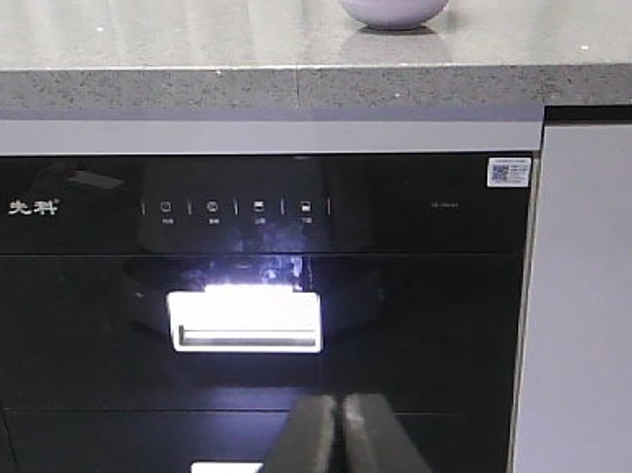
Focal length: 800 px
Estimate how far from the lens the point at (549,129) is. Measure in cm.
Around 75.9 centimetres.

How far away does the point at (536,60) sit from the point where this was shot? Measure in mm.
Around 726 millimetres.

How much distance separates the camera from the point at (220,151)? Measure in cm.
Around 79.8 centimetres.

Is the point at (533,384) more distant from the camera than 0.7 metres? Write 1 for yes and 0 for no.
1

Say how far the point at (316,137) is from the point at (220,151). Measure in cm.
Around 9.6 centimetres.

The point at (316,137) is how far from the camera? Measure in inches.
Around 30.9 inches.

